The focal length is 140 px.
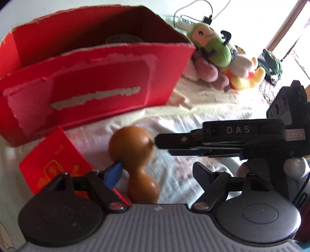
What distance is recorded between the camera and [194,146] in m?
0.123

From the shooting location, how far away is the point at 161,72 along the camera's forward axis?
177 mm

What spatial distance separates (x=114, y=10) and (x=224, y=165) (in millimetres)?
365

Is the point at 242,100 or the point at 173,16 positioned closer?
the point at 242,100

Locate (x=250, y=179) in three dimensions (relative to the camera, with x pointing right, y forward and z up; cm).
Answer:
(6.2, 8.0, -3.5)

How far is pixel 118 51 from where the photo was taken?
12.0 cm

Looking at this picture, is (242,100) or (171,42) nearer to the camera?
(171,42)

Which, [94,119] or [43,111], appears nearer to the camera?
[43,111]

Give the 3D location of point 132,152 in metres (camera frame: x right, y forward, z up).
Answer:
(-0.027, 0.140, -0.023)

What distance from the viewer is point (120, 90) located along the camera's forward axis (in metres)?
0.171

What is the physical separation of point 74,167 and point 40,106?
0.266 feet

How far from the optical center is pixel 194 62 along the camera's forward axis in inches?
11.89

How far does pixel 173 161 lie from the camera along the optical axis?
21.2 cm

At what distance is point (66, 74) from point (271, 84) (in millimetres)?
1312

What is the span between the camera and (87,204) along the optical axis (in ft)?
0.182

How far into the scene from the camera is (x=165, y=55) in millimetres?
153

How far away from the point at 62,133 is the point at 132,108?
112 mm
